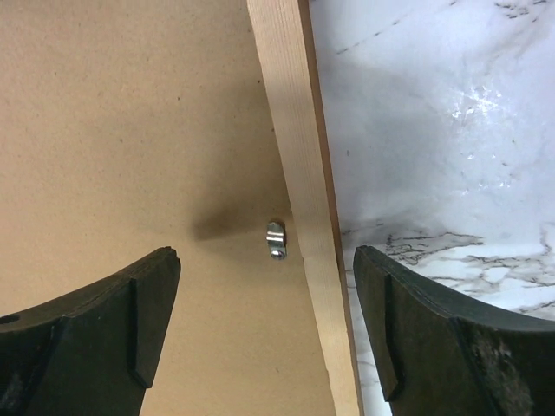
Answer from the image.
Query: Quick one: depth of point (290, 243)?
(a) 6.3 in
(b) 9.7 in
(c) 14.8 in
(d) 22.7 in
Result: (a) 6.3 in
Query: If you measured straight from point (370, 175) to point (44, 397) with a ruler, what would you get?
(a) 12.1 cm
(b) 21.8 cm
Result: (a) 12.1 cm
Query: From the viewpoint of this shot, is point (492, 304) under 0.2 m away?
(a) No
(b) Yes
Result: (b) Yes
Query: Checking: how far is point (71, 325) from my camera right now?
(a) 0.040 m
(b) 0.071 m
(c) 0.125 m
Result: (b) 0.071 m
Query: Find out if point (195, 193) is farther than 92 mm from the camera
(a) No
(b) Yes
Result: (b) Yes
